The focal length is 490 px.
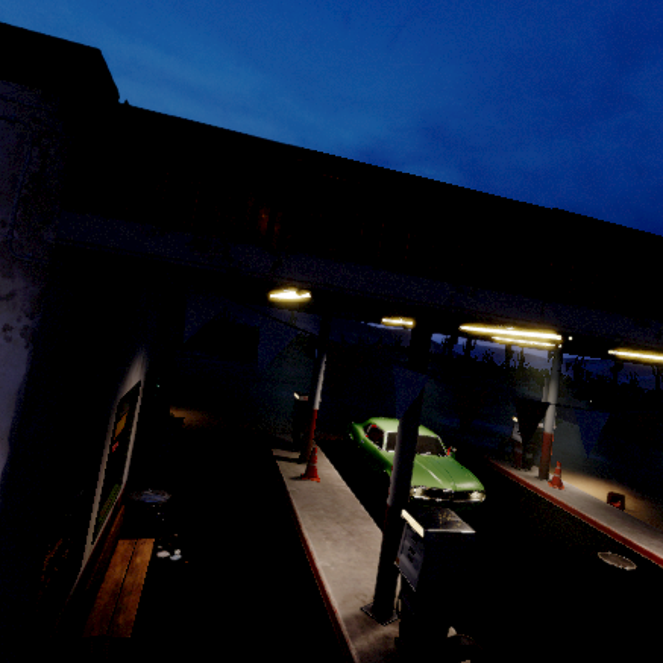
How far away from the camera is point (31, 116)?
2.49 meters

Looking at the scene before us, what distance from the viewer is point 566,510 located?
12672 millimetres

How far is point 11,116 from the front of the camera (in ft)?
8.04

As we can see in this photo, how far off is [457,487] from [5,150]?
992 centimetres

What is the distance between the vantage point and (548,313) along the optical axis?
3287 millimetres

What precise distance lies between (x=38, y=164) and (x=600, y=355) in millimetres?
16989

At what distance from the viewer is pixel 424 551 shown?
5625mm

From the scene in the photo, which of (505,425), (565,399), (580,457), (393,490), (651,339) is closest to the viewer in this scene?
(651,339)

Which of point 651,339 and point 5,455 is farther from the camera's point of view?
point 651,339

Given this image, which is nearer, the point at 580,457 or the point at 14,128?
the point at 14,128

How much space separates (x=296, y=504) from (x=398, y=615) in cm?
398

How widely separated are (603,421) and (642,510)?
40.4ft

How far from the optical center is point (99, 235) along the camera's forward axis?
2611 mm

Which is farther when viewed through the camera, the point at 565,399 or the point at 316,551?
the point at 565,399

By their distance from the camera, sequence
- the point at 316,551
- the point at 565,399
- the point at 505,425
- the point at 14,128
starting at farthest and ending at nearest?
the point at 565,399, the point at 505,425, the point at 316,551, the point at 14,128

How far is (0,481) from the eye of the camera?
259 cm

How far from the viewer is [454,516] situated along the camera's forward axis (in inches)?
240

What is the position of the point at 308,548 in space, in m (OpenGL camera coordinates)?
(-0.34, -3.48, -8.30)

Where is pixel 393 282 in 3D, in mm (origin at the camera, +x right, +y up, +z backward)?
(400, 314, -3013)

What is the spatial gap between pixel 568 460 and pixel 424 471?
10510mm

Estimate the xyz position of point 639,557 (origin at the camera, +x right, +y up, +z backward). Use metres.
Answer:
(6.42, -4.63, -10.36)

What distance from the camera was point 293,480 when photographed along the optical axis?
11.3 m

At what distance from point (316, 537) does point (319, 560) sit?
765 millimetres
